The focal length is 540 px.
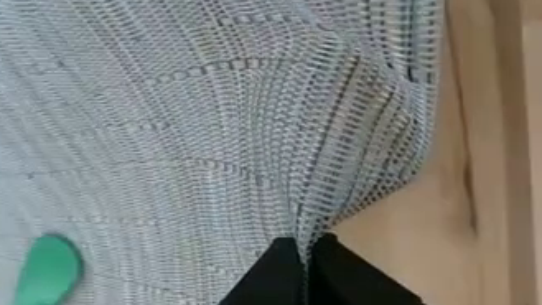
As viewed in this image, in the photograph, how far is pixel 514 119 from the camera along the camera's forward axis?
0.159 meters

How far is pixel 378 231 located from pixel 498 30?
0.240 ft

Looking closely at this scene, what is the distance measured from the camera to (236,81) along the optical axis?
6.74 inches

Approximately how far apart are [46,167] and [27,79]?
0.118 feet

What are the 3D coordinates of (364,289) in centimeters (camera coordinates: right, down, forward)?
(1.4, 2.0, 7.8)

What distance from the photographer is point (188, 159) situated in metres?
0.189

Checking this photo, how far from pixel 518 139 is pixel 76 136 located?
0.157m

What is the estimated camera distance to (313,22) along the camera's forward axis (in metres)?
0.155

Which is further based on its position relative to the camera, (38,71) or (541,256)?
(38,71)

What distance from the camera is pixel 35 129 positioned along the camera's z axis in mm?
210

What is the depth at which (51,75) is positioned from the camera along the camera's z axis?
0.656 ft

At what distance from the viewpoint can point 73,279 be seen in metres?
0.223

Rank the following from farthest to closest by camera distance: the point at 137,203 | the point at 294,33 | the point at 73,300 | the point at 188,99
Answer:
1. the point at 73,300
2. the point at 137,203
3. the point at 188,99
4. the point at 294,33

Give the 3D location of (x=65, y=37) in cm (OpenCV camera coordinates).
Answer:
(-7.5, -4.2, 19.2)

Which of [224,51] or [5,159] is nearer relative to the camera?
[224,51]

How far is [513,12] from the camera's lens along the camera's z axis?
0.151m

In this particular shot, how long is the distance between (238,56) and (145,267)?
0.093 metres

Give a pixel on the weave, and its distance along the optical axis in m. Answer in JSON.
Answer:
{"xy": [137, 83], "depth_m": 0.190}
